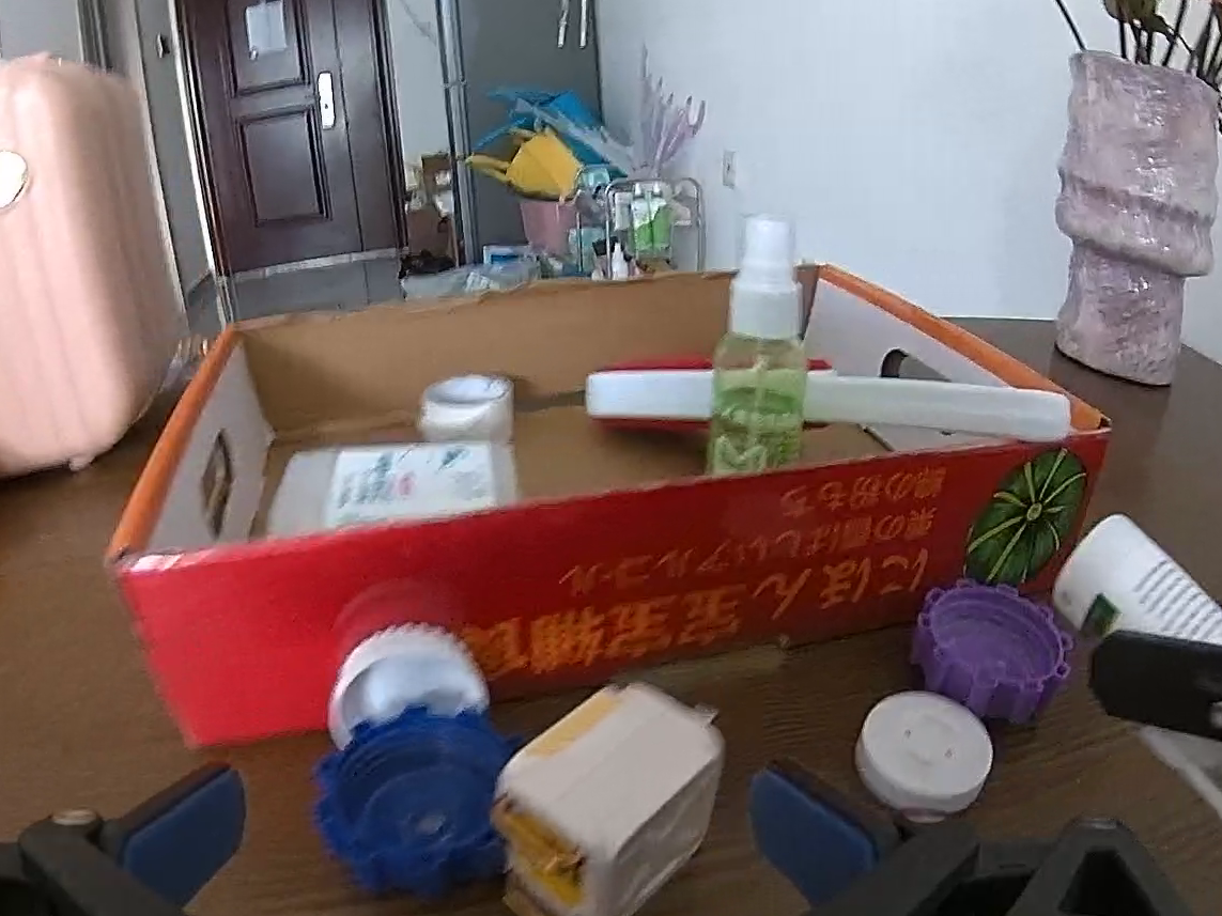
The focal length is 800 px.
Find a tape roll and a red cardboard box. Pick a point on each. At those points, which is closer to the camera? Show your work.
Tape roll: at (462, 408), depth ≈ 37.7 cm
Red cardboard box: at (622, 558), depth ≈ 21.6 cm
Compare the depths: 21.6 < 37.7
Closer: red cardboard box
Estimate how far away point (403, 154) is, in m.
4.162
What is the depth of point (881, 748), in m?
0.202
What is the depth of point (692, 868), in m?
0.189
